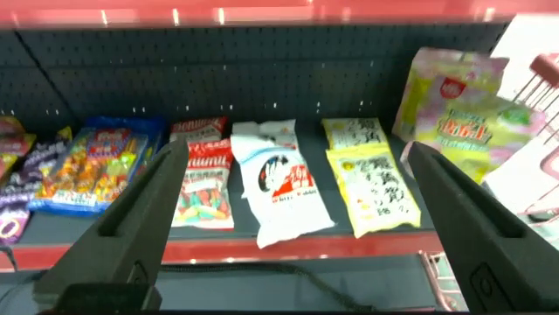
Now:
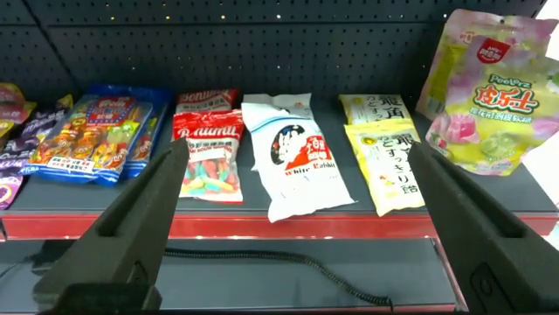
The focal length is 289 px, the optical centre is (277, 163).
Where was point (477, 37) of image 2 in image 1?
[438, 76]
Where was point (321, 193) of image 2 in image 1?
[304, 219]
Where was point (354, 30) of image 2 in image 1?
[332, 64]
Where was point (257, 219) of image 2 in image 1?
[248, 241]
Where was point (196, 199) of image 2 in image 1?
[191, 227]
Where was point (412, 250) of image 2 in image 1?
[395, 257]
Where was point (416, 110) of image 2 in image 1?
[392, 132]
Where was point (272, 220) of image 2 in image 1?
[260, 247]
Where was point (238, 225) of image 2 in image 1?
[231, 248]
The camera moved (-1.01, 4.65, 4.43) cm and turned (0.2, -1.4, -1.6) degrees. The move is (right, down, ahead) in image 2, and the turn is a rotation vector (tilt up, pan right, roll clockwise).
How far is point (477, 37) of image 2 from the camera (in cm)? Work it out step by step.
Same point in image 1: (438, 76)
Lens distortion: small
Corrected for the turn = (438, 76) rotated by (-0.2, 1.4, 1.6) degrees = (450, 81)
Disparity in y = 81 - 37 = 44 px
Pixels from centre = 81 - 163 = -82 px
Depth = (focal length * move down - pixels from centre * move ahead) / disparity = (289 * 4.65 - (-82) * 4.43) / 44 = (1343.85 - (-363.26)) / 44 = 1707.11 / 44 = 38.8 cm
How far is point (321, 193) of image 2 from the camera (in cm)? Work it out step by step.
Same point in image 1: (304, 219)
Lens distortion: small
Corrected for the turn = (304, 219) rotated by (-0.2, 1.4, 1.6) degrees = (310, 221)
Disparity in y = 221 - 193 = 28 px
Pixels from centre = 221 - 163 = 58 px
Depth = (focal length * move down - pixels from centre * move ahead) / disparity = (289 * 4.65 - 58 * 4.43) / 28 = (1343.85 - 256.94) / 28 = 1086.91 / 28 = 38.8 cm
